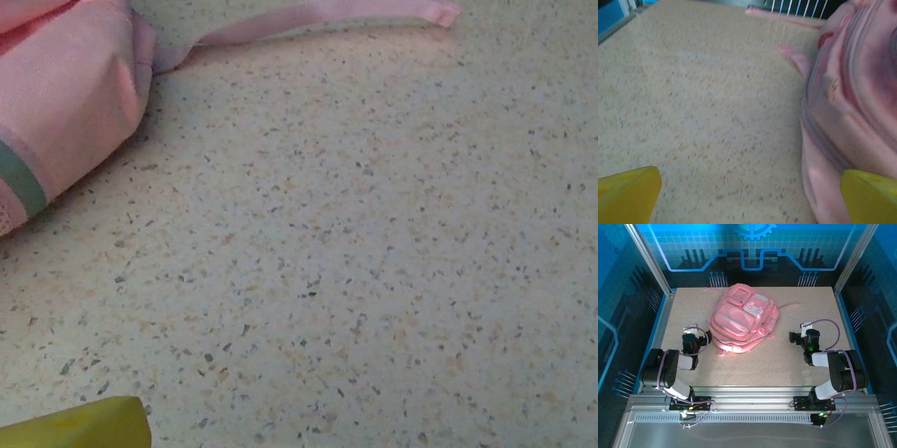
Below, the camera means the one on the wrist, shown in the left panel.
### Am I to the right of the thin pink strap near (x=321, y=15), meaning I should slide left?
yes

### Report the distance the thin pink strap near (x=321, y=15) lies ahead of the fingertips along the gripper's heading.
25.8 cm more.

